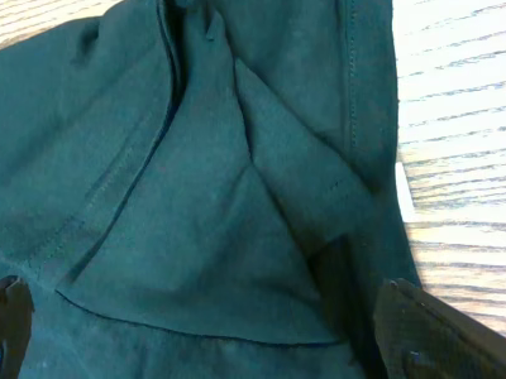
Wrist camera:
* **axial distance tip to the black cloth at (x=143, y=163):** 95 mm
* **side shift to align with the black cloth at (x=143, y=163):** 27 mm to the left
